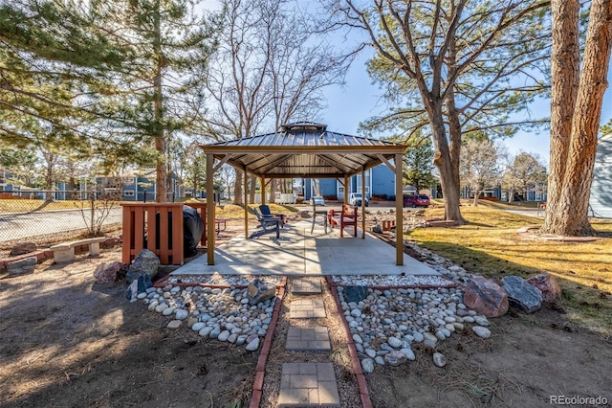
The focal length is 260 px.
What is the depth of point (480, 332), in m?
2.78
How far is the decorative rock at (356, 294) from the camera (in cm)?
345.9
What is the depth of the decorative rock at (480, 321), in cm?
298.2
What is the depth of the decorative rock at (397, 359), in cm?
236.1
